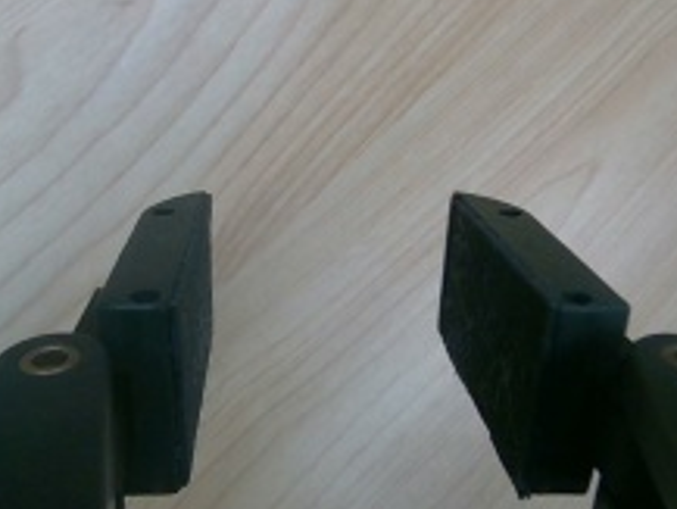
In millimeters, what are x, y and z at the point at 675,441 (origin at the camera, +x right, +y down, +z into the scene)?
(31, 18, 65)

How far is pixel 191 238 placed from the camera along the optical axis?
98 millimetres

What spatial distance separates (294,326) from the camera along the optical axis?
175mm

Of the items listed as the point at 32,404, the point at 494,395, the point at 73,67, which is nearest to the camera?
the point at 32,404

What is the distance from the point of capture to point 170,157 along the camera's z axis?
0.175 meters

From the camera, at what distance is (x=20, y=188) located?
0.541 feet

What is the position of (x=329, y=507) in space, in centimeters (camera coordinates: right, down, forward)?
(-0.3, 6.3, 16.9)

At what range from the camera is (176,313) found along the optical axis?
7.9cm

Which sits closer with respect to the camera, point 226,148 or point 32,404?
point 32,404

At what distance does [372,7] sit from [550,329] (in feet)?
0.467

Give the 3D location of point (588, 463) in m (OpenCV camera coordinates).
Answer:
(0.030, 0.026, 0.085)

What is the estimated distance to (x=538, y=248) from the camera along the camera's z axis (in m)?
0.093

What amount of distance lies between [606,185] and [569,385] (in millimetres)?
137

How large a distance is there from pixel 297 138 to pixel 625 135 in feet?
0.324

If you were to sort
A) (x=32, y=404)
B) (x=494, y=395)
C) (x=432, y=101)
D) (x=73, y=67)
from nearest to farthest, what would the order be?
1. (x=32, y=404)
2. (x=494, y=395)
3. (x=73, y=67)
4. (x=432, y=101)

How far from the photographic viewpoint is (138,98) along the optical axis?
0.176 m

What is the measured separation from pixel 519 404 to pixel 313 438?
0.308 ft

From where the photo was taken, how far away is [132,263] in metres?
0.089

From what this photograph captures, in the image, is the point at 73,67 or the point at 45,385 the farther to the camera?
the point at 73,67

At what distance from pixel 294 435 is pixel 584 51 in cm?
14.2

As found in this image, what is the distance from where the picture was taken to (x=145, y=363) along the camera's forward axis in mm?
79
